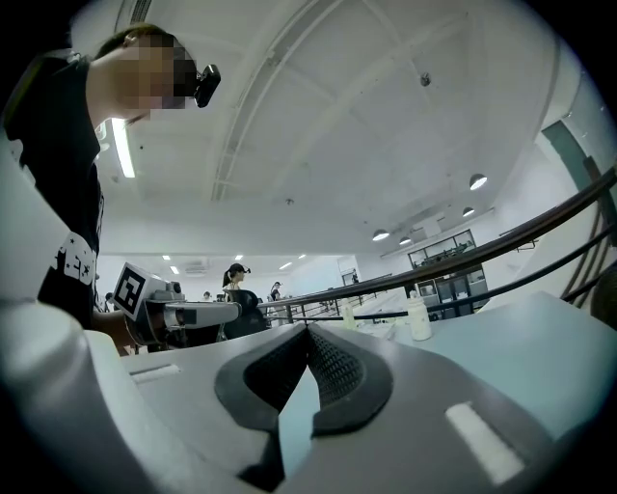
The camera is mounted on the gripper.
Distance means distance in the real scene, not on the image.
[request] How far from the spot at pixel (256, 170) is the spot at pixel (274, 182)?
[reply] Estimated: 0.53 meters.
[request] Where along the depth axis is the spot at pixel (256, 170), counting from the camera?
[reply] Its depth is about 2.73 meters.
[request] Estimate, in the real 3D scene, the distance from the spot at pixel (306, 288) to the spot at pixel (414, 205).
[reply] About 5.73 meters.
